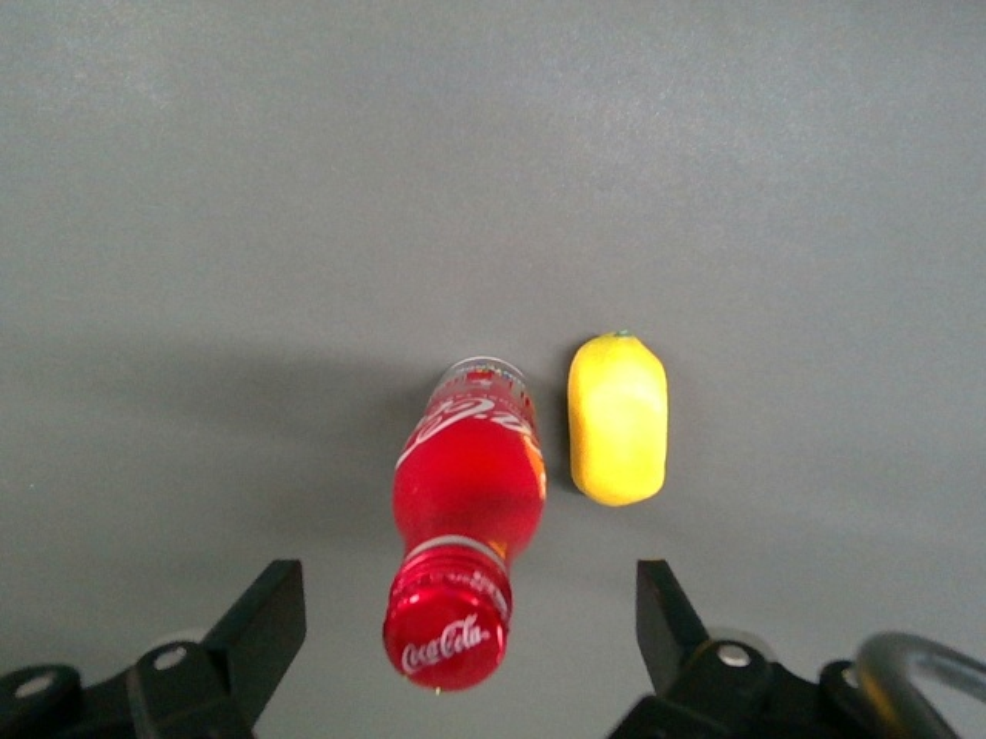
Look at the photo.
what length is the lemon near (618, 381)
A) 0.04 m
B) 0.08 m
B
How far does the camera sit from the bottle near (470, 484)?
A) 0.08 m
B) 0.17 m
B
Could you tell me whether the lemon near (618, 381) would fit into a gap 0.08 m wide?
A) Yes
B) No
A
